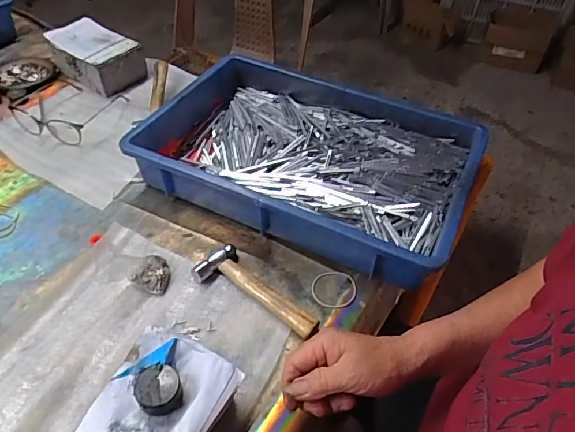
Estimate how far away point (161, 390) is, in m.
0.39
